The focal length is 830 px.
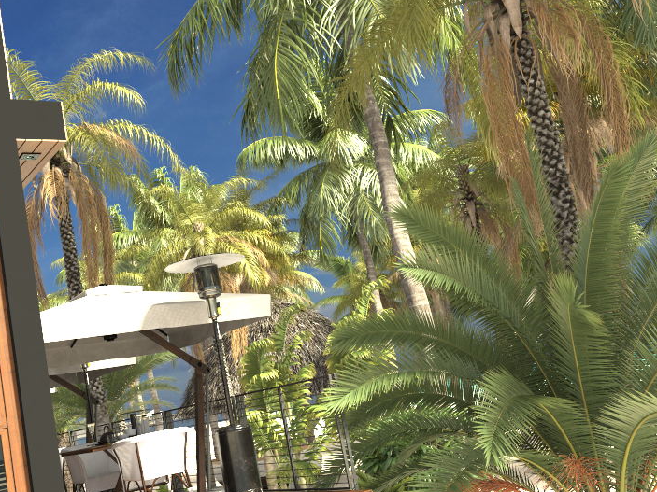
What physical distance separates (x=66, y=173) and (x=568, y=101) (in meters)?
15.1

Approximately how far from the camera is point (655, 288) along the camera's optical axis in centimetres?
744

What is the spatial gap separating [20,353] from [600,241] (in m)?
4.80

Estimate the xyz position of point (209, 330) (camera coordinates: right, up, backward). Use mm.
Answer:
(-1303, -923, -9040)

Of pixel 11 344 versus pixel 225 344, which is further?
pixel 225 344

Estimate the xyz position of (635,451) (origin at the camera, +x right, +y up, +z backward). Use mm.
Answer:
(2758, -1853, -7508)

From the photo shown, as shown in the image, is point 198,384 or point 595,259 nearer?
point 595,259

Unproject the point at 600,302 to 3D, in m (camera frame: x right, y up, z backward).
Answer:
(2.44, -0.51, -7.51)

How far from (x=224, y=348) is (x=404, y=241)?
12.7 m

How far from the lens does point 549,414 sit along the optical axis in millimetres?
7092

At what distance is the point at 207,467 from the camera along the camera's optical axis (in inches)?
333

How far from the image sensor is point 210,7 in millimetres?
16306

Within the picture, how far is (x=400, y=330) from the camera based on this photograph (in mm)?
8540

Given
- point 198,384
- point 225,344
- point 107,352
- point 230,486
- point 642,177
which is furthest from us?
point 225,344

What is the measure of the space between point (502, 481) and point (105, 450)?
3816mm

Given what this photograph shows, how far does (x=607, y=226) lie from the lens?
23.3 feet

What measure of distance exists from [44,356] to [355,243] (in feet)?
99.7

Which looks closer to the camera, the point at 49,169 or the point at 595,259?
the point at 595,259

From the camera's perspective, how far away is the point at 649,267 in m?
8.21

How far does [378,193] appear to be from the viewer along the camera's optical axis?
102ft

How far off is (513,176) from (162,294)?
4.47 metres

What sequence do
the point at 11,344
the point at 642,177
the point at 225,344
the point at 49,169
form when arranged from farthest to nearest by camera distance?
the point at 225,344 > the point at 49,169 > the point at 642,177 > the point at 11,344

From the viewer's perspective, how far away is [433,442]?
14091mm
